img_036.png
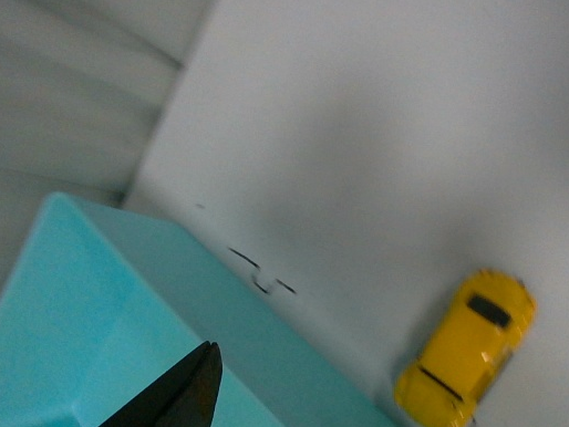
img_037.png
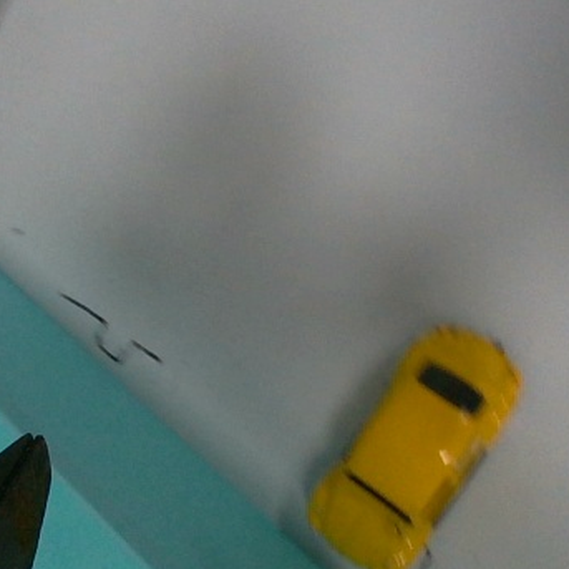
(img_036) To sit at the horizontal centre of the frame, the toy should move left.
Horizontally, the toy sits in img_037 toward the right.
